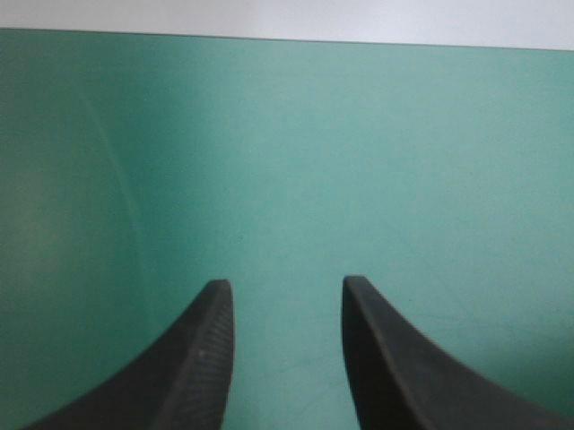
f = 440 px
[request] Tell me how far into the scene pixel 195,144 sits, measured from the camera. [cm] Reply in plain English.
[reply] The picture puts pixel 195,144 at a depth of 40.5 cm.
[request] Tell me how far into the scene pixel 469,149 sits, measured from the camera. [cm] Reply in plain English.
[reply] The picture puts pixel 469,149 at a depth of 43.9 cm.
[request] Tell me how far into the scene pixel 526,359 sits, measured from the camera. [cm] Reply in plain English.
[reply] The picture puts pixel 526,359 at a depth of 33.1 cm.
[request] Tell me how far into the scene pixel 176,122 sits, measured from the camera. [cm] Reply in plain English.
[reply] The picture puts pixel 176,122 at a depth of 41.6 cm.
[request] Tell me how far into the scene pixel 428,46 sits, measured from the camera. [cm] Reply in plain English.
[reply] The picture puts pixel 428,46 at a depth of 51.9 cm.
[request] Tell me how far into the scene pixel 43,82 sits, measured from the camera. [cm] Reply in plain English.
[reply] The picture puts pixel 43,82 at a depth of 42.4 cm.
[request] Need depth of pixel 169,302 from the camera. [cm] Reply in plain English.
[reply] In this image, the depth of pixel 169,302 is roughly 32.4 cm.
